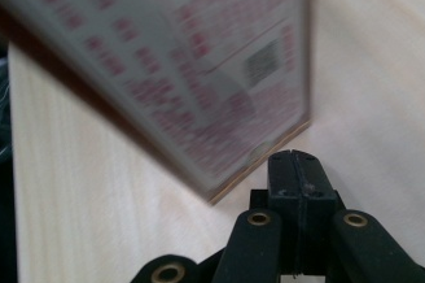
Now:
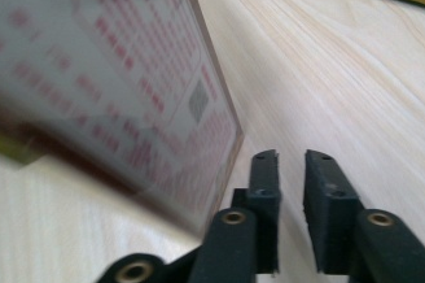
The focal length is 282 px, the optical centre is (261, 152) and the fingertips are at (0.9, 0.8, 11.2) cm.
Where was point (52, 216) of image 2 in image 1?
[79, 173]
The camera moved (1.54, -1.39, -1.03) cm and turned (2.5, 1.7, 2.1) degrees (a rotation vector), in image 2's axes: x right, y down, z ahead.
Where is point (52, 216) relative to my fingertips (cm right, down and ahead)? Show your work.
Same point in image 1: (79, 173)
Lens distortion: small
Corrected for the turn = (79, 173) rotated by (-2.5, -1.7, -2.1) degrees = (67, 193)
Disparity in y = 193 − 216 = -23 px
Pixels from centre = 193 − 152 = 41 px
Depth = (focal length × move down − pixels from centre × move ahead) ÷ disparity = (282 × (-1.39) − 41 × (-1.03)) ÷ (-23) = (-391.98 − (-42.23)) ÷ (-23) = -349.75 ÷ (-23) = 15.2 cm
Right of the camera = (x − centre x) × depth ÷ focal length = (52 − 261) × 15.2 ÷ 282 = -11.3 cm
Down from the camera = (y − centre y) × depth ÷ focal length = (216 − 152) × 15.2 ÷ 282 = 3.4 cm
From the fingertips = (right, down, depth) − fingertips = (-11.3, 3.4, 15.2) − (0.9, 0.8, 11.2) = (-12.2, 2.6, 4.0) cm
If I closed now, would that point be between the fingertips? no
